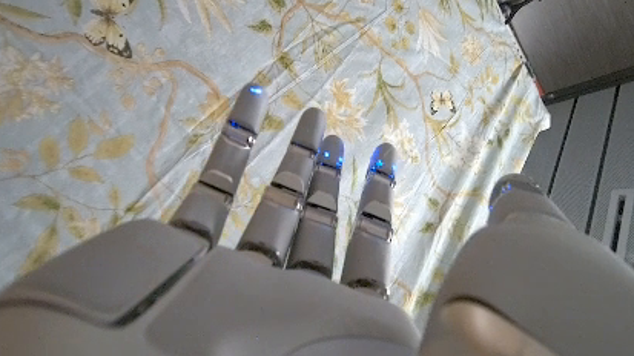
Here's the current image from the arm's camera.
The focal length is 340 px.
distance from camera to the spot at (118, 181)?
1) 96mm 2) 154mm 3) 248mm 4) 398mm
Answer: 4
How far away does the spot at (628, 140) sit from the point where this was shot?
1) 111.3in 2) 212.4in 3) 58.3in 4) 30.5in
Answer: 3
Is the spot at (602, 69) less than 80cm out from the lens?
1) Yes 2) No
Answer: 2
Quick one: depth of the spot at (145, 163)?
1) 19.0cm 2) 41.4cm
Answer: 2
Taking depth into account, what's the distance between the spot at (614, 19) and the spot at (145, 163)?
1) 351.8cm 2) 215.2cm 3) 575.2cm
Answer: 2
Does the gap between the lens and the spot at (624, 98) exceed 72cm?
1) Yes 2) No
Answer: 1
